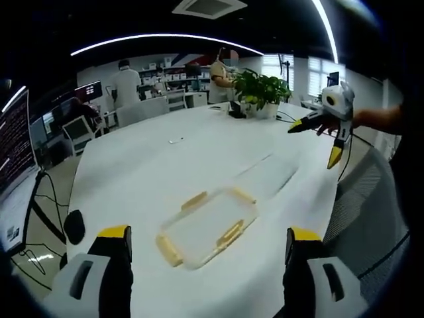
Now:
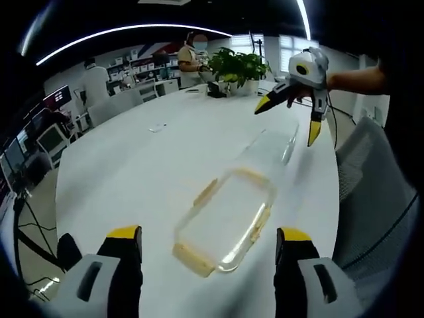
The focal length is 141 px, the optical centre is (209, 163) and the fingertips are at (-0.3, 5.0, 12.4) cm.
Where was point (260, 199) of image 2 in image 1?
[240, 216]
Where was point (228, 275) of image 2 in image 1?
[192, 270]
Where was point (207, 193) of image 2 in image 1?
[195, 202]
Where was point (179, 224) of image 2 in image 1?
[166, 223]
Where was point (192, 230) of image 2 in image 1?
[175, 230]
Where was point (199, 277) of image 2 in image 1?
[169, 265]
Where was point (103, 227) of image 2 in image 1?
[106, 215]
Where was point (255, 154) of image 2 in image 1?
[250, 177]
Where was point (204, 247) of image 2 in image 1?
[180, 244]
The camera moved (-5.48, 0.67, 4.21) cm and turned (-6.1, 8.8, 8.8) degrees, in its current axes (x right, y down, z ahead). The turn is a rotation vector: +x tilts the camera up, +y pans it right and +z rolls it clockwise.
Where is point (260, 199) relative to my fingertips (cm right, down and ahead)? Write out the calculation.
Match in image 1: (240, 216)
Lens distortion: small
Without the rotation = (240, 216) rotated by (6.1, -8.8, -8.8) degrees = (223, 195)
Disparity in x = 223 - 260 = -37 px
Pixels from centre = 223 - 209 = 14 px
Depth = (focal length · move right - pixels from centre · move ahead) / disparity = (141 · (-5.48) - 14 · 4.21) / (-37) = (-772.68 - 58.94) / (-37) = -831.62 / (-37) = 22.5 cm
Right of the camera ≈ 8.7 cm
Down from the camera ≈ 6.0 cm
Offset = (right, down, depth) - fingertips = (8.7, 6.0, 22.5) - (-0.3, 5.0, 12.4) = (9.0, 1.0, 10.1) cm
Between the fingers? no
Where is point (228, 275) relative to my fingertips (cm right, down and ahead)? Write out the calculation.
Match in image 1: (192, 270)
Lens distortion: too large to triangulate
Depth ≈ 13.8 cm
Right of the camera ≈ 2.4 cm
Down from the camera ≈ 14.4 cm
Offset = (right, down, depth) - fingertips = (2.4, 14.4, 13.8) - (-0.3, 5.0, 12.4) = (2.7, 9.4, 1.4) cm
Between the fingers? no
